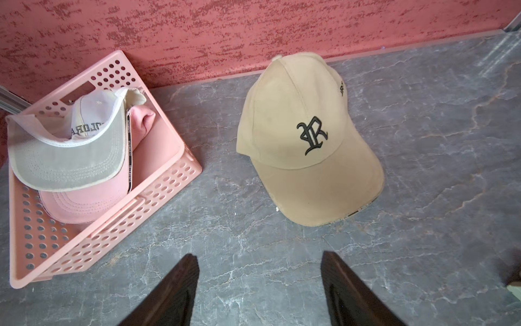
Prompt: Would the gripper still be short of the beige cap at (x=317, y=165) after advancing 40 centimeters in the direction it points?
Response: no

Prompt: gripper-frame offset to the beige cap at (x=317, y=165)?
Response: right: 8.5 centimeters, down: 3.7 centimeters and forward: 16.9 centimeters

